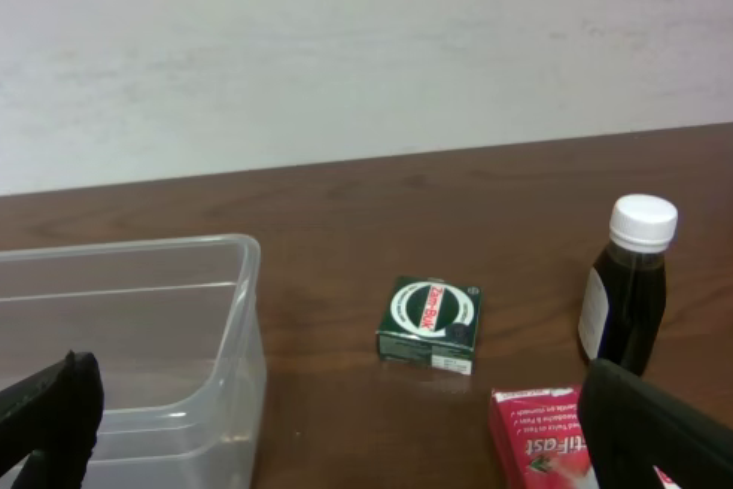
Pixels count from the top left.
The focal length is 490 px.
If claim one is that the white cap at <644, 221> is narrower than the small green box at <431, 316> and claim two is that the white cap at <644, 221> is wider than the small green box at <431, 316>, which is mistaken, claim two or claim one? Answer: claim two
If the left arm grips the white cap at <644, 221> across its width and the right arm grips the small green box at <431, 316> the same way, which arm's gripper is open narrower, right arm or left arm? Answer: left arm
